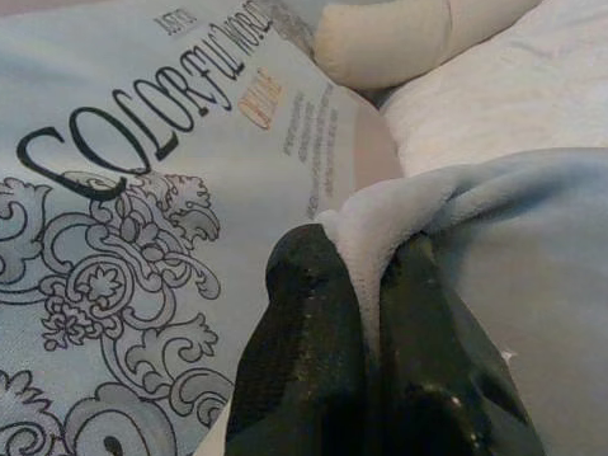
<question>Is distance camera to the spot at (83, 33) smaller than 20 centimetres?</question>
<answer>no</answer>
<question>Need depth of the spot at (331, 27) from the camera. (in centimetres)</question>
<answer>93.0 centimetres</answer>
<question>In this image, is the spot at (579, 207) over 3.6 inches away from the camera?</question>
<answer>yes</answer>
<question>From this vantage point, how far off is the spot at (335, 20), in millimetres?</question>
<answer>931 millimetres</answer>
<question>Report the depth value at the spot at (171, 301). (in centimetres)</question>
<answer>27.0 centimetres</answer>
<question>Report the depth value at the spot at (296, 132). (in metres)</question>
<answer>0.550 metres</answer>
